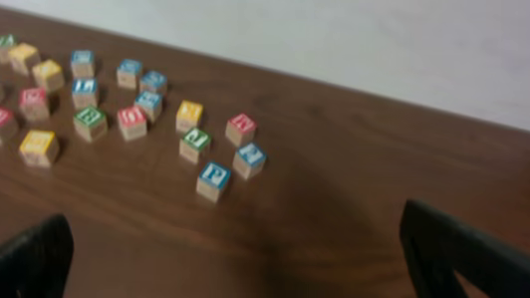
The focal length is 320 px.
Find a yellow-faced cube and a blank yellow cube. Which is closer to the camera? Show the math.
Yellow-faced cube: at (39, 147), depth ≈ 37.8 cm
Blank yellow cube: at (189, 110), depth ≈ 45.3 cm
Compare the depths: 37.8 < 45.3
Closer: yellow-faced cube
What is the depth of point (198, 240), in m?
0.36
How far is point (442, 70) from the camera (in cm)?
53.2
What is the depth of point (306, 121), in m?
0.52
